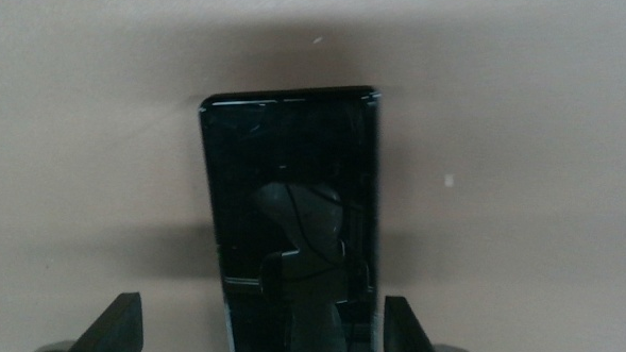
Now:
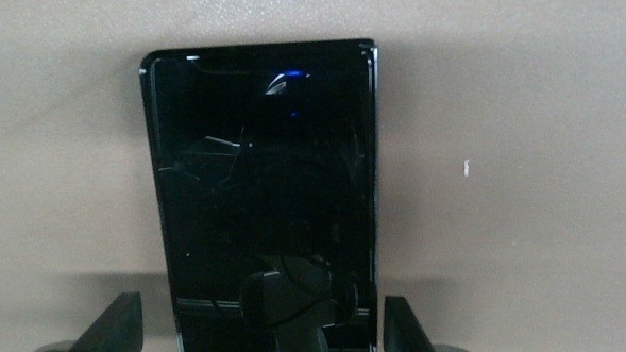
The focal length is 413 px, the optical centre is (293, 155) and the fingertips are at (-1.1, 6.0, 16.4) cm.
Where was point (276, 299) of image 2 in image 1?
[294, 276]
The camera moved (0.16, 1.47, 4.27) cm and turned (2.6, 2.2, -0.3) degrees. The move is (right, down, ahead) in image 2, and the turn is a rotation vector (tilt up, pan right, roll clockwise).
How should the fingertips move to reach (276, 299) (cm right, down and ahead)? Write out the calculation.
Match in image 1: (294, 276)
Lens distortion: small
Corrected for the turn = (294, 276) rotated by (-2.6, -2.2, 0.3) degrees = (277, 297)
Parallax in y = 297 - 299 = -2 px, too small to triangulate
Depth by eye ≈ 13.6 cm
Right of the camera = (x - centre x) * depth / focal length = (276 - 293) * 13.6 / 413 = -0.6 cm
Down from the camera = (y - centre y) * depth / focal length = (299 - 155) * 13.6 / 413 = 4.7 cm
Offset = (right, down, depth) - fingertips = (-0.6, 4.7, 13.6) - (-1.1, 6.0, 16.4) = (0.5, -1.3, -2.8) cm
Would closing now pinch that exact spot? maybe
